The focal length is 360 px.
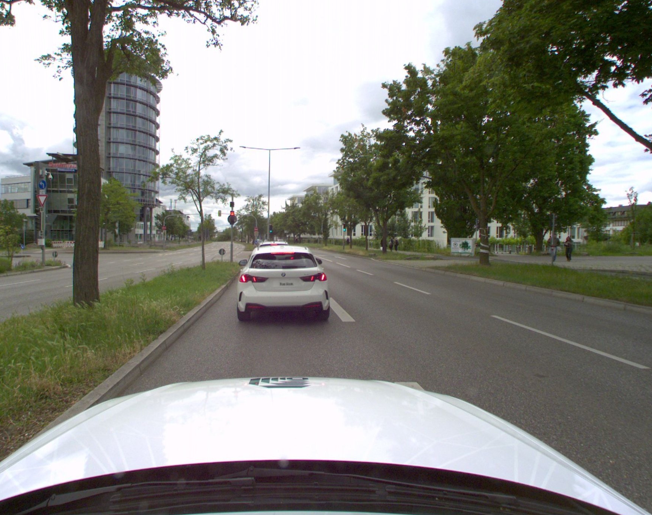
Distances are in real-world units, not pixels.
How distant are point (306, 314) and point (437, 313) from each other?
2.93 metres

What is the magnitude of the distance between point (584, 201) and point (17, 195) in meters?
93.1

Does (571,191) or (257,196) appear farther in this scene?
(257,196)

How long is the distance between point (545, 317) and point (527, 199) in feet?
92.7

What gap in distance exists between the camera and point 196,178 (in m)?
14.1

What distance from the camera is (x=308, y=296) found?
6635mm

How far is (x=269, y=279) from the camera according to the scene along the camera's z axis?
6.65 metres

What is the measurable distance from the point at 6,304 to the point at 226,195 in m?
9.31

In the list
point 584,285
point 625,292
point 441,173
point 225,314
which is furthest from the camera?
point 441,173

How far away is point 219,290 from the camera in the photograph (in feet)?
33.9

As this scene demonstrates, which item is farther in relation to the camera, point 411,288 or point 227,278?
point 227,278

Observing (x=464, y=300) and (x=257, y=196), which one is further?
(x=257, y=196)

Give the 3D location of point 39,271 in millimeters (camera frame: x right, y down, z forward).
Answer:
(-16468, 812, 18658)

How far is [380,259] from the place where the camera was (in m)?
27.6

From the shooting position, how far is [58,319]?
194 inches

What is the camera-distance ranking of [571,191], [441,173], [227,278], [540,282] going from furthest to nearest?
[571,191] > [441,173] > [227,278] > [540,282]

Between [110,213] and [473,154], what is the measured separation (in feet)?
166

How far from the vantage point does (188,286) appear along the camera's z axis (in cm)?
1016

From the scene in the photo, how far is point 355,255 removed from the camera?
1329 inches

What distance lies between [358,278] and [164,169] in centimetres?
958

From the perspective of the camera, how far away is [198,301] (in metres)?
8.06

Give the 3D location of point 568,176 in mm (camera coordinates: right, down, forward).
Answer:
(18470, -6338, 31041)

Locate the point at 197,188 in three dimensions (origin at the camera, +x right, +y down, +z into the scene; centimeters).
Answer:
(-564, -294, 1488)
